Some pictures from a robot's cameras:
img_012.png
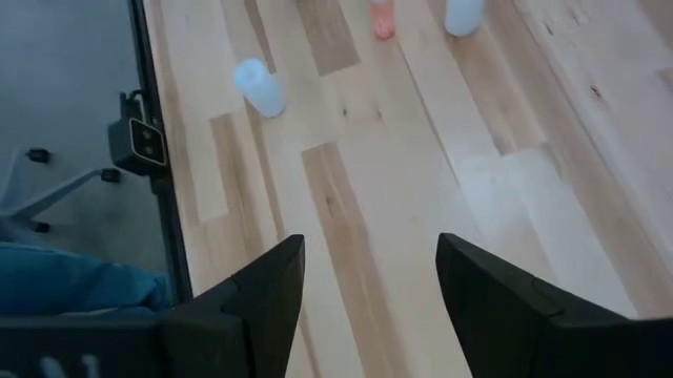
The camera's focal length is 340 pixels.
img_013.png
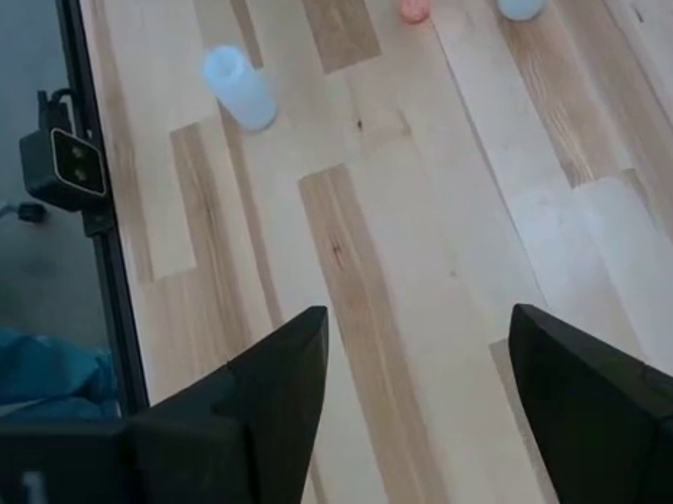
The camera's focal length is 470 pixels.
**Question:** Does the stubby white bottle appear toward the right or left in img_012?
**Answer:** right

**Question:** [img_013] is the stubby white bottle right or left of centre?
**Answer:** right

